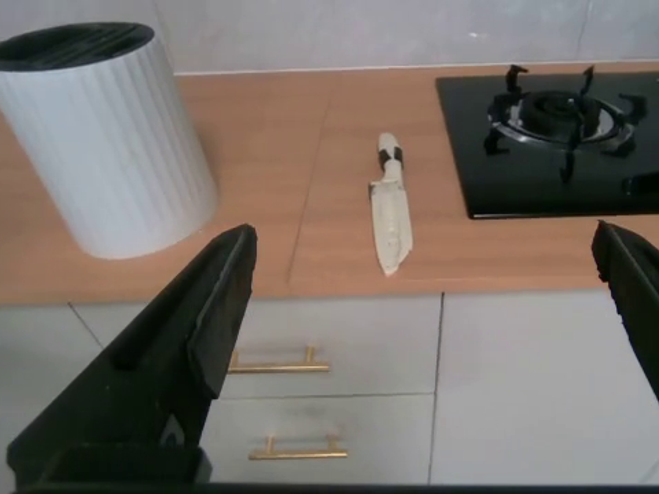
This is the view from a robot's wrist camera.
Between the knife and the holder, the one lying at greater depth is the knife.
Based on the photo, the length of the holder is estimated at 22.9 centimetres.
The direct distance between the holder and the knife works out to 27.3 centimetres.
